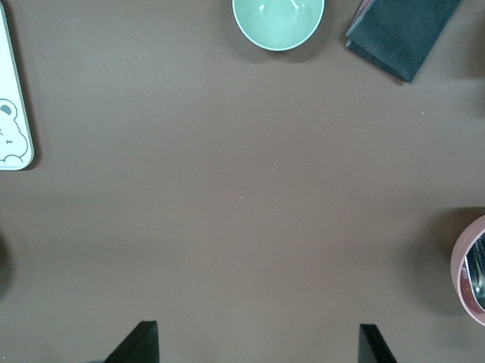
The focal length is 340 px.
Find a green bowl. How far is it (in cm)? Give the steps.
Position in the image: (278, 22)
Endpoints: (238, 23), (319, 23)
Size in the image = 319 - 238 = 81 px
Physical size ≈ 10.9 cm
Distance from the camera = focal length · physical size / size in the image = 340 · 10.9 / 81 = 45.8 cm
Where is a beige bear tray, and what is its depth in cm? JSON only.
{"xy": [16, 147], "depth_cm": 54.9}
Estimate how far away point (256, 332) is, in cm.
62.8
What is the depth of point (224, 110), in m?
0.528
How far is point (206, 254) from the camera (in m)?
0.591
